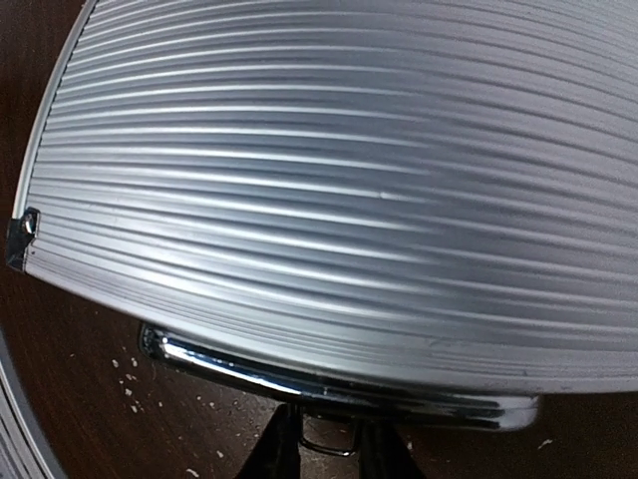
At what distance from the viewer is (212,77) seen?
0.060m

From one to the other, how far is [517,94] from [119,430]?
0.652ft

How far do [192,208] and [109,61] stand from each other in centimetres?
5.2

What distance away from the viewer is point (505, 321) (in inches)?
1.89

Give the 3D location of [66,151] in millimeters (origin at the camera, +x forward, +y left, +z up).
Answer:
(67, 66, 22)

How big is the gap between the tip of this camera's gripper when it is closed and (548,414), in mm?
85

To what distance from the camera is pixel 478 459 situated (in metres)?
0.100

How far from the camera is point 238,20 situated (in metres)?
0.061

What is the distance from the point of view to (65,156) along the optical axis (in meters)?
0.067

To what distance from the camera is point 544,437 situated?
96 millimetres

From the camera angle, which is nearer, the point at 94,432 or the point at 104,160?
the point at 104,160

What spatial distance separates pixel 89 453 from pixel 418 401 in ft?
0.617

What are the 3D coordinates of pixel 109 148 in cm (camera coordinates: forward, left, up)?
(6.4, 4.8, 2.0)

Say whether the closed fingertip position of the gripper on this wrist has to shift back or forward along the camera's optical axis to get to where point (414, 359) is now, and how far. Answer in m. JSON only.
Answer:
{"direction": "back", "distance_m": 0.041}

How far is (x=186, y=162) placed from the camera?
0.195ft

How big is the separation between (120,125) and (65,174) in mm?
21

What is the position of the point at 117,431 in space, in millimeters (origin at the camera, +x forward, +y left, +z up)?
(128, 104, -97)

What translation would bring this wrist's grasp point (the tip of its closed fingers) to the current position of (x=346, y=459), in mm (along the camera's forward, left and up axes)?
(17, -7, -29)

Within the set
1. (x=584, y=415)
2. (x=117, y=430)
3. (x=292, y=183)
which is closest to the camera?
(x=292, y=183)

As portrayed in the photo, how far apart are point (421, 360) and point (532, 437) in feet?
0.320

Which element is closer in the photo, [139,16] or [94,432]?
[139,16]

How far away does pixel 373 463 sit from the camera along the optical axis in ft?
0.227

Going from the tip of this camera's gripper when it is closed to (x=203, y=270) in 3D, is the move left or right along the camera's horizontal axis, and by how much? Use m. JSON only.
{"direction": "left", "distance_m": 0.023}

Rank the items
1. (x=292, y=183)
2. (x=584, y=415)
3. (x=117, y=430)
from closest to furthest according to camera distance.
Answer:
1. (x=292, y=183)
2. (x=584, y=415)
3. (x=117, y=430)

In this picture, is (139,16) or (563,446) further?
(563,446)

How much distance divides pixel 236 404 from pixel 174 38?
0.407 ft

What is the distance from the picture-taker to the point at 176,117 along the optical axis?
0.200 ft
